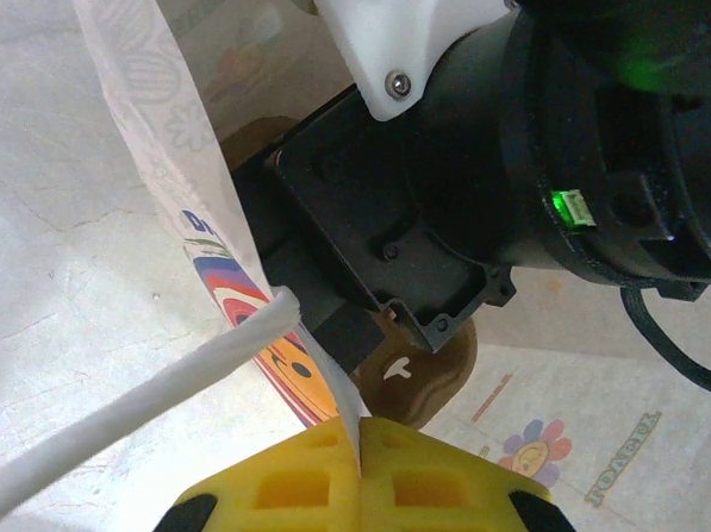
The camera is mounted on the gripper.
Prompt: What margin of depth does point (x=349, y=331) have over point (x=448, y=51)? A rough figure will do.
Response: 24 mm

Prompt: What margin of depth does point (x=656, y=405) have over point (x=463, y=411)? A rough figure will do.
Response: 70 mm

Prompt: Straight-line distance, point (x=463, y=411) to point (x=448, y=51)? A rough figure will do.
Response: 324 mm

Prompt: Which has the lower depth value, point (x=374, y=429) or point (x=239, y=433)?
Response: Point (x=374, y=429)

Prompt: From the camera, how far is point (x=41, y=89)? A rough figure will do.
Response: 287 mm

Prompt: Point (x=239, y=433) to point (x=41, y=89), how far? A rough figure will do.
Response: 253 mm

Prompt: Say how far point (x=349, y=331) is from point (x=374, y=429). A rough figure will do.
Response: 48 mm

